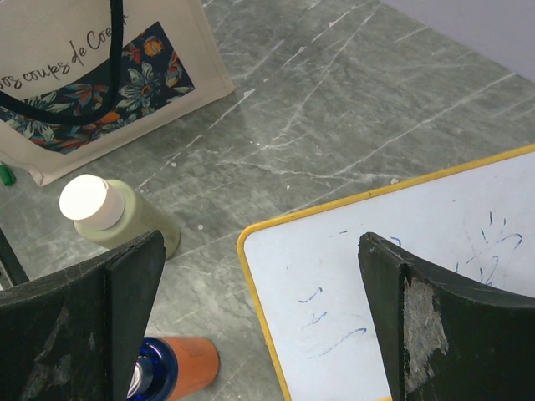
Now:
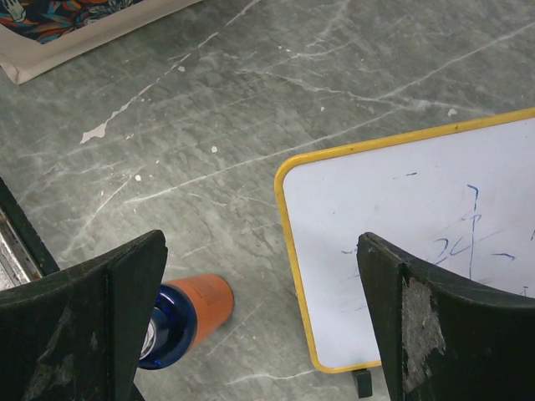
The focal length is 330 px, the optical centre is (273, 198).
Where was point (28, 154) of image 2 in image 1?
[45, 242]
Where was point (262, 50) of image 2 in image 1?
[237, 145]
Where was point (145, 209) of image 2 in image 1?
hidden
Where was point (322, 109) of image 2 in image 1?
[287, 187]
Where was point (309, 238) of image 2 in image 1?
[270, 291]
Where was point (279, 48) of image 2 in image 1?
[251, 142]
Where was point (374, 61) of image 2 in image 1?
[326, 146]
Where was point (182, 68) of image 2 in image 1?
[174, 164]
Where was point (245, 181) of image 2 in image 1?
[227, 252]
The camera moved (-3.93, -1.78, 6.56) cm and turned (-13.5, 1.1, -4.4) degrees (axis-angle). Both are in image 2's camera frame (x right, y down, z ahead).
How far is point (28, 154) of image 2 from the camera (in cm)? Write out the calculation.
Match in image 1: (45, 242)
Lens distortion: small
Without the rotation = (45, 242) rotated by (13.5, -1.1, 4.4) degrees = (35, 146)
Disparity in y = 146 − 154 = -8 px, too small to triangulate
Depth ≈ 39.9 cm
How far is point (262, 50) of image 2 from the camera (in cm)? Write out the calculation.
Match in image 1: (237, 145)
Lens distortion: small
Without the rotation = (237, 145) rotated by (13.5, -1.1, 4.4) degrees = (235, 57)
Disparity in x = 235 − 262 = -27 px
Pixels from centre = 235 − 273 = -38 px
Depth = (focal length × move right − pixels from centre × move ahead) ÷ disparity = (330 × (-3.93) − (-38) × 6.56) ÷ (-27) = (-1296.9 − (-249.28)) ÷ (-27) = -1047.62 ÷ (-27) = 38.8 cm
